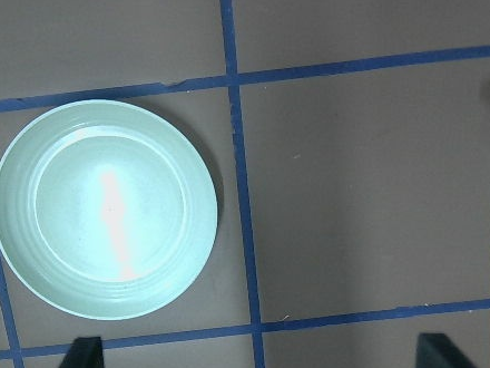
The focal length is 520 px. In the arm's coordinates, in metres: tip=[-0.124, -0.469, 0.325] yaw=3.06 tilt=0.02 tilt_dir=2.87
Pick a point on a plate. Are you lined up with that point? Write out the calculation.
Plate: pixel (104, 209)
Spot straight below the gripper: (233, 187)
Offset right in the image ≈ -0.118 m
Offset up in the image ≈ -0.018 m
Image right, in the arm's axes = (cos(yaw), sin(yaw)) = (cos(3.06), sin(3.06)) = (-0.997, 0.082)
Image up, in the arm's axes = (-sin(yaw), cos(yaw)) = (-0.082, -0.997)
Move = offset right × image right + offset up × image up = -0.118 × (-0.997, 0.082) + (-0.018) × (-0.082, -0.997) = (0.119, 0.008) m
Target = tip + move = (-0.124, -0.469) + (0.119, 0.008) = (-0.005, -0.461) m
Length of the move = √(0.119² + 0.008²) = 0.119 m
Lined up (within 0.02 m)? 0.119 ≥ 0.02, so no
